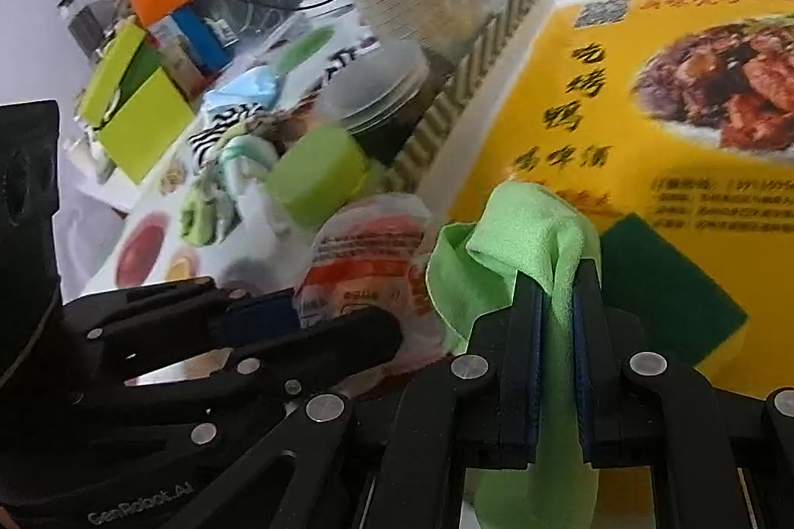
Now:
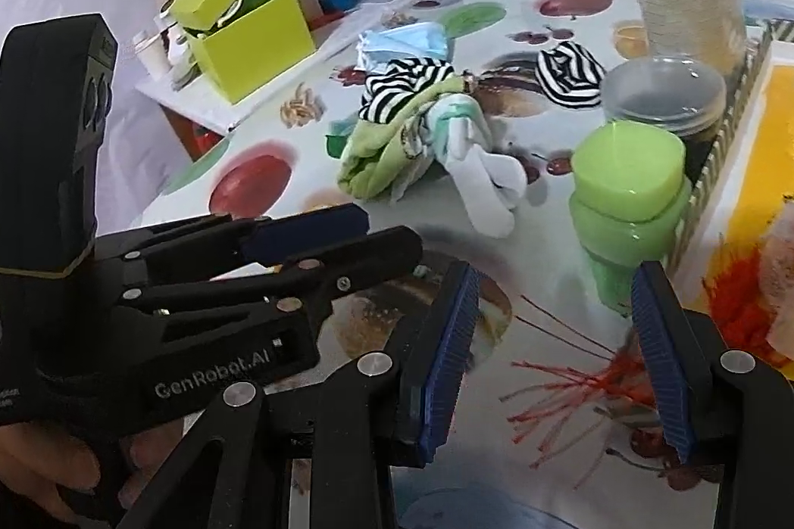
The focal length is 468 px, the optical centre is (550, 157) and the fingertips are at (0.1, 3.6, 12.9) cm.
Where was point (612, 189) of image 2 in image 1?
[285, 201]
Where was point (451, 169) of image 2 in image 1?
[239, 205]
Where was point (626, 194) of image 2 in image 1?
[287, 203]
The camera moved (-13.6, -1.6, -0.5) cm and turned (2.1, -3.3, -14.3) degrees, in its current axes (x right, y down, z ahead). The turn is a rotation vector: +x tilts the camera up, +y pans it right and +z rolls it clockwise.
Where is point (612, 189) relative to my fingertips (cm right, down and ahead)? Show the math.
Match in image 1: (285, 201)
Lens distortion: too large to triangulate
Estimated depth ≈ 19.6 cm
Right of the camera = (x − centre x) × depth ÷ focal length = (612 − 550) × 19.6 ÷ 468 = 2.6 cm
Down from the camera = (y − centre y) × depth ÷ focal length = (189 − 157) × 19.6 ÷ 468 = 1.3 cm
Offset = (right, down, depth) − fingertips = (2.6, 1.3, 19.6) − (0.1, 3.6, 12.9) = (2.5, -2.3, 6.7) cm
Between the fingers? no
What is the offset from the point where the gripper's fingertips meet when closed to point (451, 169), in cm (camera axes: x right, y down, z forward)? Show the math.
Match in image 1: (239, 205)
Lens distortion: too large to triangulate
Estimated depth ≈ 27.8 cm
Right of the camera = (x − centre x) × depth ÷ focal length = (451 − 550) × 27.8 ÷ 468 = -5.9 cm
Down from the camera = (y − centre y) × depth ÷ focal length = (169 − 157) × 27.8 ÷ 468 = 0.7 cm
Offset = (right, down, depth) − fingertips = (-5.9, 0.7, 27.8) − (0.1, 3.6, 12.9) = (-6.0, -2.9, 14.9) cm
Between the fingers? no
